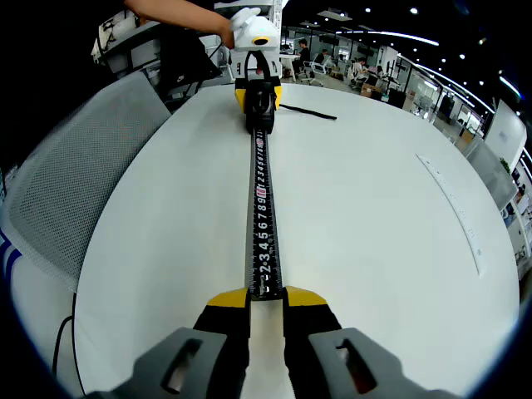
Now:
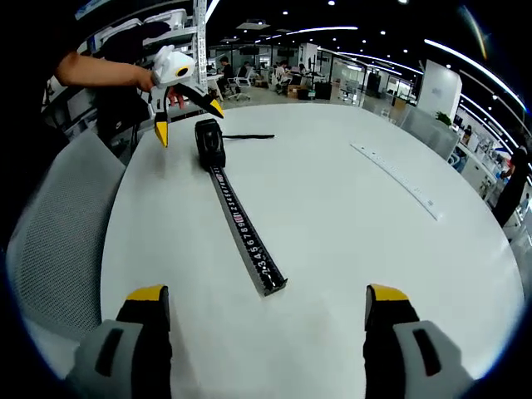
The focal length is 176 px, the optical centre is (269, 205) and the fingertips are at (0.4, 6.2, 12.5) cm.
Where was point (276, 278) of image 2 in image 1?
[273, 282]
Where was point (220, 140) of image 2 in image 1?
[272, 103]
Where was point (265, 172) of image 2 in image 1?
[314, 151]
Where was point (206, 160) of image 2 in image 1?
[251, 121]
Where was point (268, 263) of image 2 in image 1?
[272, 259]
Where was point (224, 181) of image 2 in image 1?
[263, 148]
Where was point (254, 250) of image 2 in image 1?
[263, 237]
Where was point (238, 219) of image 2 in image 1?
[260, 193]
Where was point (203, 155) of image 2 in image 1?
[249, 115]
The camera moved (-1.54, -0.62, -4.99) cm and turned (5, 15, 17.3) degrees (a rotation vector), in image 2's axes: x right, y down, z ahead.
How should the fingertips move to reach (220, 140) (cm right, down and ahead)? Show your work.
In image 1: (272, 103)
Lens distortion: noticeable, but triangulation still works here
Corrected for the turn = (272, 103) rotated by (-5, -15, -17.3) degrees = (198, 128)
Disparity in x = 198 - 220 = -22 px
Pixels from centre = 198 - 269 = -71 px
Depth = (focal length × move right - pixels from centre × move ahead) / disparity = (176 × (-1.54) - (-71) × (-4.99)) / (-22) = (-271.04 - 354.29) / (-22) = -625.33 / (-22) = 28.4 cm
Right of the camera ≈ -8.5 cm
Down from the camera ≈ -11.3 cm
From the fingertips = (right, down, depth) - fingertips = (-8.5, -11.3, 28.4) - (0.4, 6.2, 12.5) = (-8.9, -17.5, 15.9) cm
Between the fingers? no
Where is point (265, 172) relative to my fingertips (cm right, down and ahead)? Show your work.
In image 1: (314, 151)
Lens distortion: too large to triangulate
Estimated depth ≈ 31.2 cm
Right of the camera = (x - centre x) × depth / focal length = (265 - 269) × 31.2 / 176 = -0.7 cm
Down from the camera = (y - centre y) × depth / focal length = (172 - 205) × 31.2 / 176 = -5.8 cm
From the fingertips = (right, down, depth) - fingertips = (-0.7, -5.8, 31.2) - (0.4, 6.2, 12.5) = (-1.1, -12.0, 18.7) cm
Between the fingers? no
